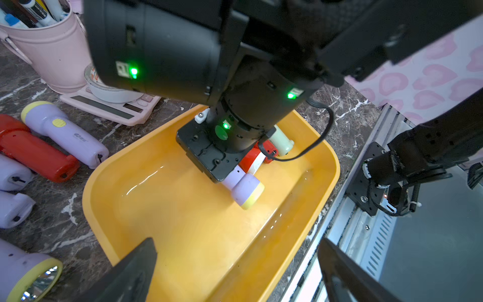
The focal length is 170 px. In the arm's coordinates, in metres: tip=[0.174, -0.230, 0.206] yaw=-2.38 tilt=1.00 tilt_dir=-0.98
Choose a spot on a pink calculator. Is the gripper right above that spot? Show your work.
Pink calculator: pixel (112, 107)
Going straight down, the gripper lands at: (205, 249)
Error right in the image: about -0.179 m
Error up in the image: about 0.202 m
Image right, in the arm's axes = (cos(yaw), sin(yaw)) = (cos(-2.38), sin(-2.38)) = (-0.724, -0.690)
Image up, in the arm's axes = (-sin(yaw), cos(yaw)) = (0.690, -0.724)
Move = error right * image right + error up * image up = -0.179 * (-0.724, -0.690) + 0.202 * (0.690, -0.724) = (0.269, -0.023) m
Goal = tip + move = (0.174, -0.230) + (0.269, -0.023) = (0.443, -0.253) m
Distance to move = sqrt(0.269^2 + (-0.023)^2) = 0.270 m
Lined up (within 0.02 m)? 0.270 >= 0.02, so no
